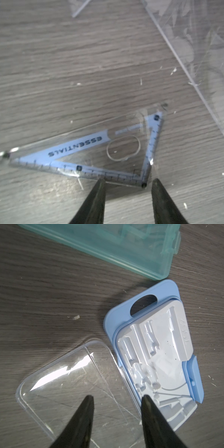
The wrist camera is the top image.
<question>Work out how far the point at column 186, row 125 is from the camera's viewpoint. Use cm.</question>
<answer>9.0 centimeters</answer>
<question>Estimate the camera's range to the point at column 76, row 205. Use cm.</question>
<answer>10.2 centimeters</answer>
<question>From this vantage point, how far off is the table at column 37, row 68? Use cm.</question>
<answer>9.1 centimeters</answer>
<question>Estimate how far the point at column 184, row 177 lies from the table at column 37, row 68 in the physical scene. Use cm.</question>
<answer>13.3 centimeters</answer>
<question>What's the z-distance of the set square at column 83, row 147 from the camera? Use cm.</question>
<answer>9.6 centimeters</answer>
